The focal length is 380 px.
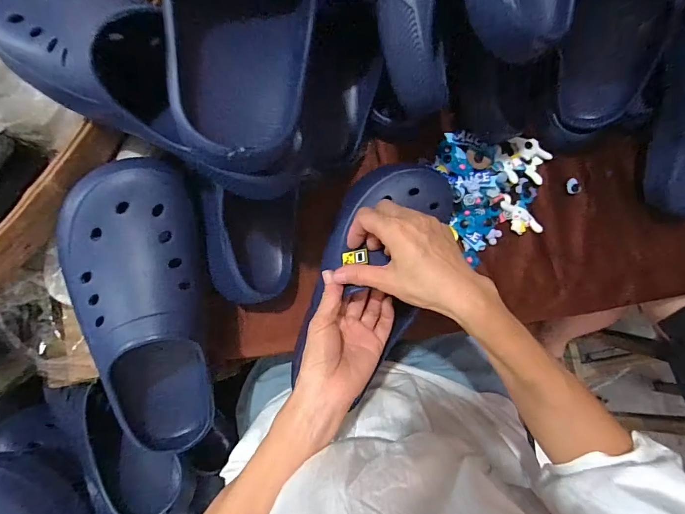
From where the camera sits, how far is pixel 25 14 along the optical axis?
305 millimetres

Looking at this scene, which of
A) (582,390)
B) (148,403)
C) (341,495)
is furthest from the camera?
(148,403)

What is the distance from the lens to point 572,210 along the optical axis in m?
0.489

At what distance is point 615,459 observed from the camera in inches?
12.04

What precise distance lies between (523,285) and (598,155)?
0.204 meters

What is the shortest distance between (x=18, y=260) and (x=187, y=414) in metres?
0.219

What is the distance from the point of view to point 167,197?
34.3 cm

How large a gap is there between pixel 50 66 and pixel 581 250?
57.7 centimetres

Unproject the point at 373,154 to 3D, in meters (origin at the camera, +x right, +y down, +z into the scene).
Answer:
(0.040, -0.130, 0.486)

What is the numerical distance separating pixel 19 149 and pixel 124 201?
0.161m

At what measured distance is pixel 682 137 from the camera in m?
0.444

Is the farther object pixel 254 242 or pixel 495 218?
pixel 495 218

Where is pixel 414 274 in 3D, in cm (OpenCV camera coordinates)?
(6.0, 1.4, 31.3)

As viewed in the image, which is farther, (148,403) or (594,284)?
(594,284)

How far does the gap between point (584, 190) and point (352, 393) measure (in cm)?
40.2

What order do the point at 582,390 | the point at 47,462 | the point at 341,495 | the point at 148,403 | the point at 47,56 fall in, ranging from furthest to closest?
1. the point at 47,462
2. the point at 148,403
3. the point at 582,390
4. the point at 47,56
5. the point at 341,495

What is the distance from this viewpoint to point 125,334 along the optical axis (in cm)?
32.7

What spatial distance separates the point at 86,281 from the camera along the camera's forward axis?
13.25 inches

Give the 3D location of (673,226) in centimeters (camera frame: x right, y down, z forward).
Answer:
(43.7, -4.0, 48.9)

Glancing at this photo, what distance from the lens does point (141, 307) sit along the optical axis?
336mm

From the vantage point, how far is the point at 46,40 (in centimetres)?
29.7

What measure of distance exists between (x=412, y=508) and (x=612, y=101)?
47.9cm

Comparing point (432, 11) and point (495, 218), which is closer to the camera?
point (432, 11)
